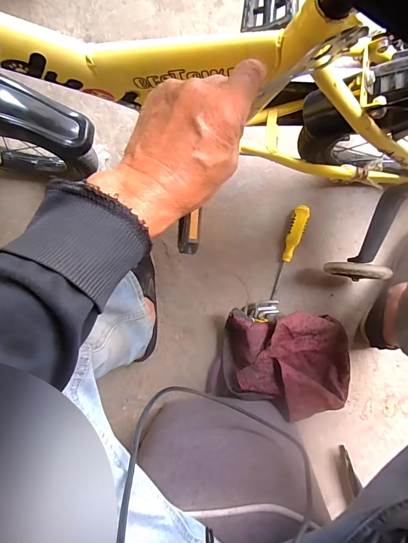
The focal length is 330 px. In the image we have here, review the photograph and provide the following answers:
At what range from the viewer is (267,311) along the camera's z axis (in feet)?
2.133

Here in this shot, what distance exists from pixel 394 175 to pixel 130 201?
1.315ft

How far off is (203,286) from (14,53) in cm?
48.8

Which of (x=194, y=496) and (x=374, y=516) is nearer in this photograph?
(x=374, y=516)

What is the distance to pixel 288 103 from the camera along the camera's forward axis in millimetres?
442

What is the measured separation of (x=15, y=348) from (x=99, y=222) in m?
0.085

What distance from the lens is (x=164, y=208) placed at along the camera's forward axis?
22.2 centimetres

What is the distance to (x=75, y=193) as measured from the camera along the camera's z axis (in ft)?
0.664

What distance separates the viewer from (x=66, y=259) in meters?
0.189

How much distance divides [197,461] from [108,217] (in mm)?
411

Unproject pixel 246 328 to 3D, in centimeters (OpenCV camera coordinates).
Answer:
(7.6, 10.4, 60.2)

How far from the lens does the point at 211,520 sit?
1.258 feet

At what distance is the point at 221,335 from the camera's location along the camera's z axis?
69.3 centimetres

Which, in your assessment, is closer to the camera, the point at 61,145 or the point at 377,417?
the point at 61,145

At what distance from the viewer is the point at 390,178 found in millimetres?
460

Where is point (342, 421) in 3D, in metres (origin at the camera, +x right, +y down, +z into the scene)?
(0.287, 0.310, 0.690)

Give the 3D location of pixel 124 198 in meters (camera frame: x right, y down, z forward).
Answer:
(-0.051, -0.046, 0.213)

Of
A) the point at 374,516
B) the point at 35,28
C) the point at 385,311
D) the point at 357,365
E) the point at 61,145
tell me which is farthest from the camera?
the point at 357,365

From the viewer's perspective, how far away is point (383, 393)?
2.240 feet

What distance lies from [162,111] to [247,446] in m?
0.465

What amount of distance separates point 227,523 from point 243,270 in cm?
41.7

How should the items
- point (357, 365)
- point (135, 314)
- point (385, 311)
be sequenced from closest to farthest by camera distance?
point (135, 314)
point (385, 311)
point (357, 365)

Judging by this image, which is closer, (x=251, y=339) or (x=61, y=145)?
(x=61, y=145)
